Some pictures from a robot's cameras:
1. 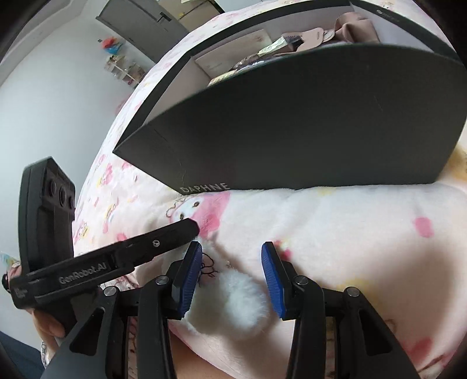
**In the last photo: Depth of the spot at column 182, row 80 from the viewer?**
The depth is 23.2 cm.

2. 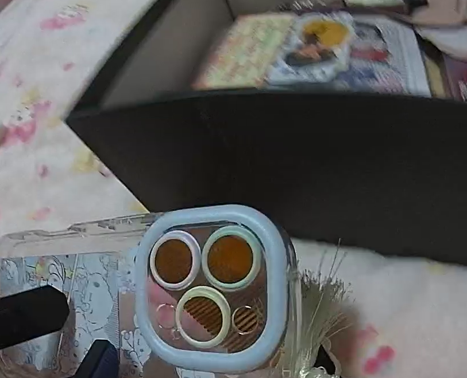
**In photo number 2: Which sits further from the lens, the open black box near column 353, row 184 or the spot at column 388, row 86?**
The spot at column 388, row 86 is further away.

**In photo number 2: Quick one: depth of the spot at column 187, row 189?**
18.8 cm from the camera.

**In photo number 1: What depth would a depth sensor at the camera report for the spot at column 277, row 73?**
It's roughly 6.4 cm from the lens.

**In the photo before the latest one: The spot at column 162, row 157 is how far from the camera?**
Around 15.4 cm.

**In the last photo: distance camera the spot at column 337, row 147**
Roughly 13.3 cm.

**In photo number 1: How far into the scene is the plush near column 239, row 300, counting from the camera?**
Looks like 10.5 cm.

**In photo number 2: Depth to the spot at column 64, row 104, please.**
The camera is 36.8 cm from the spot at column 64, row 104.

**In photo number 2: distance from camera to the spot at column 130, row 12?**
Its depth is about 44.8 cm.

